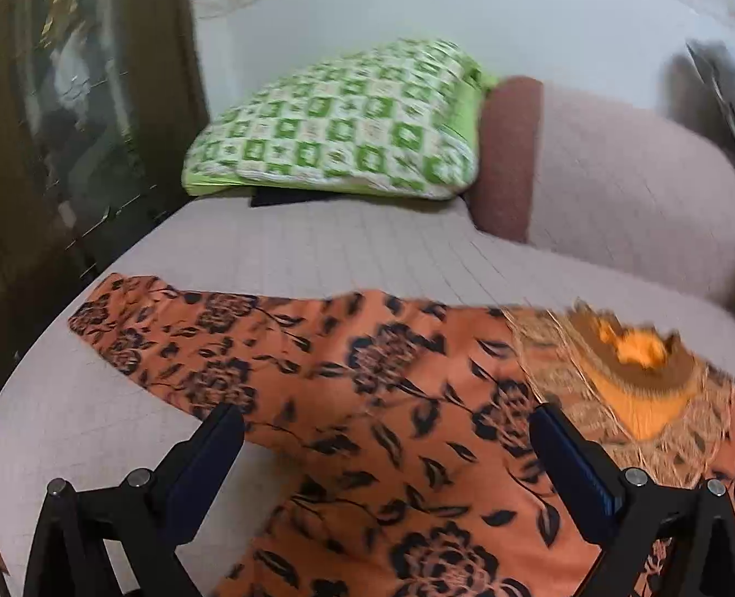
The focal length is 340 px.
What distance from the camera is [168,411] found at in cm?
25.5

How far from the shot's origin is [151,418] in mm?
249

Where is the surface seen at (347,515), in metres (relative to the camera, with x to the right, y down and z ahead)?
(-0.014, 0.133, 0.177)

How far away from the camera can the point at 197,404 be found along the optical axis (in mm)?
254

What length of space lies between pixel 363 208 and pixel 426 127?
0.151 metres

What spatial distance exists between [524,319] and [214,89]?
105.9 centimetres

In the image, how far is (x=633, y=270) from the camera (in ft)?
1.212

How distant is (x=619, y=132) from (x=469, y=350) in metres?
0.403

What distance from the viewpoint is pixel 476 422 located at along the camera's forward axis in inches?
8.72

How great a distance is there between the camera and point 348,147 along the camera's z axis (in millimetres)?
427

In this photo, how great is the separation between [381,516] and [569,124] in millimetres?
512

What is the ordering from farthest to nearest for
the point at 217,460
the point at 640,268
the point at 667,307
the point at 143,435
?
the point at 640,268
the point at 667,307
the point at 143,435
the point at 217,460

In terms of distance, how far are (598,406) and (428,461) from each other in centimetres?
14.7

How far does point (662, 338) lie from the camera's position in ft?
0.821

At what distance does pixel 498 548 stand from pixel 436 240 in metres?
0.359

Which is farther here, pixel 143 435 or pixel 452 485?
pixel 143 435

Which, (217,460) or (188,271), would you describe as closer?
(217,460)

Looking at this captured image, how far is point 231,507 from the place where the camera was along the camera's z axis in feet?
0.630

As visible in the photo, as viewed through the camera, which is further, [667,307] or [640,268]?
[640,268]

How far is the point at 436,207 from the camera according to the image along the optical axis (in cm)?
48.7

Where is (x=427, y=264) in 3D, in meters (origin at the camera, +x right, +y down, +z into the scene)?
(0.070, -0.040, 0.393)

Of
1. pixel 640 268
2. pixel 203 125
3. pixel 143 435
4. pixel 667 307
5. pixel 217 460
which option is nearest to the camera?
pixel 217 460

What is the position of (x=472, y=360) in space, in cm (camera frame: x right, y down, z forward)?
(8.4, 5.0, 26.0)
